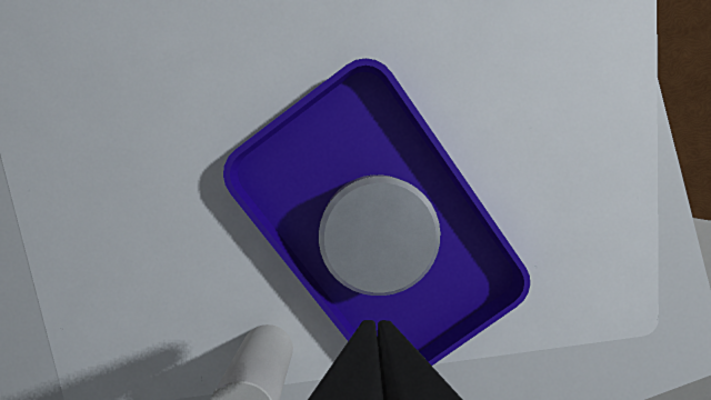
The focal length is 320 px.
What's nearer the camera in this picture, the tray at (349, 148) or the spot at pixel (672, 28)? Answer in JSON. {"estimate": "tray at (349, 148)"}
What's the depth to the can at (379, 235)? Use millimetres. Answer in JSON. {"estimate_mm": 218}
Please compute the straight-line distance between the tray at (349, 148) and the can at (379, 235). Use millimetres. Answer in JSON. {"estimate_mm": 72}
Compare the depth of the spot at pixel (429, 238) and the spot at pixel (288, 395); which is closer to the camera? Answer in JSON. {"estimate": "spot at pixel (429, 238)"}
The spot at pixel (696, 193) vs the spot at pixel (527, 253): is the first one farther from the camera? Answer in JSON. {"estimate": true}
